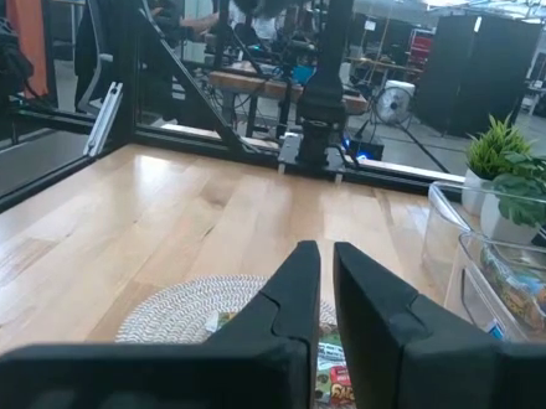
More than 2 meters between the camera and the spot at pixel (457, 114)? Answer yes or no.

yes

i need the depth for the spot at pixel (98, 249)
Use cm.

approx. 43.1 centimeters

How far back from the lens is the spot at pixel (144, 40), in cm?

approx. 71.1 centimeters

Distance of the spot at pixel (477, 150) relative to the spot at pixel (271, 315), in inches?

approx. 28.1 inches

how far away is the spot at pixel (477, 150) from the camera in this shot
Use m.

approx. 0.678 meters

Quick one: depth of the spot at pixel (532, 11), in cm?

approx. 380.4 centimeters

